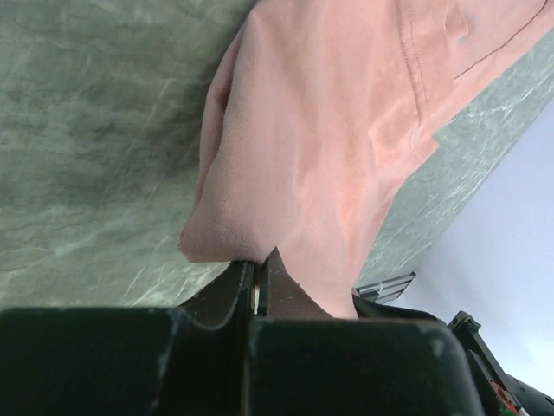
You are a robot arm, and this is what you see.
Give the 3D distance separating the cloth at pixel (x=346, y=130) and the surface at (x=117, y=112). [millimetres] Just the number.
134
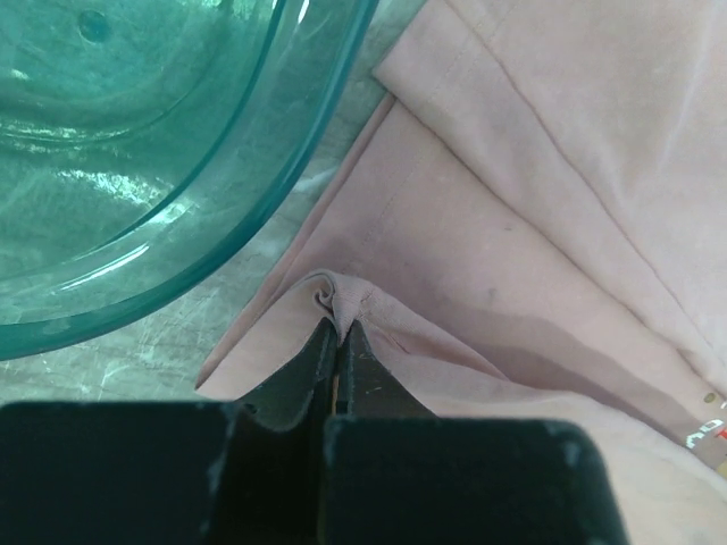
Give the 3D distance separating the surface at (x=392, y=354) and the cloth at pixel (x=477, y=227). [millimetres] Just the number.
63
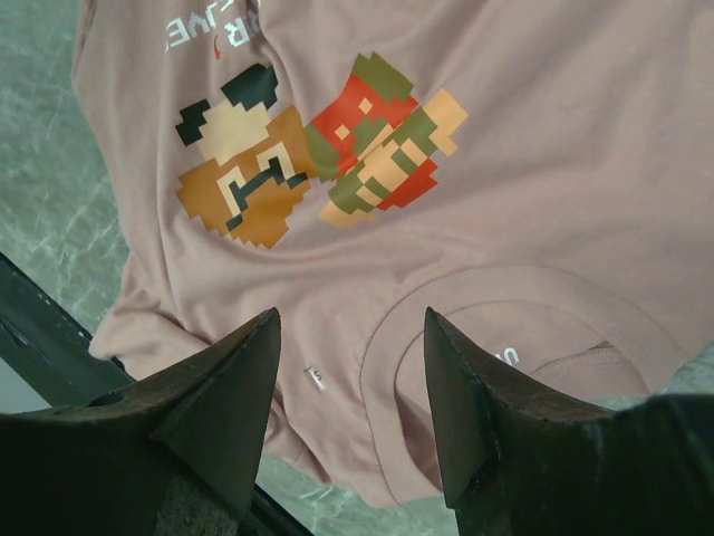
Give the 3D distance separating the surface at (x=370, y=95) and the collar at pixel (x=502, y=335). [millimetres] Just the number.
157
